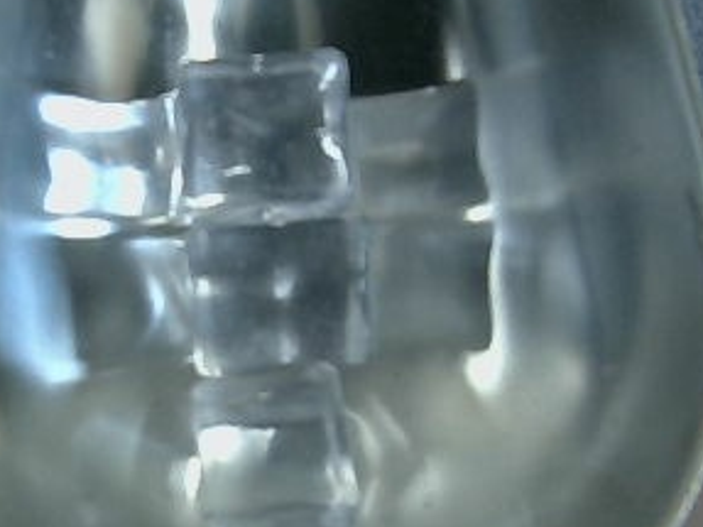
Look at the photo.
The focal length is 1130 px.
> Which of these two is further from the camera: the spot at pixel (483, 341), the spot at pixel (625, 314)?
the spot at pixel (625, 314)
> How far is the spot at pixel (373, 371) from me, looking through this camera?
about 14.8 centimetres
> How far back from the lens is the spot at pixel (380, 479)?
about 14.1 centimetres
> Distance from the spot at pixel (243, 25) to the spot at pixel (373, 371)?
about 4.8 centimetres
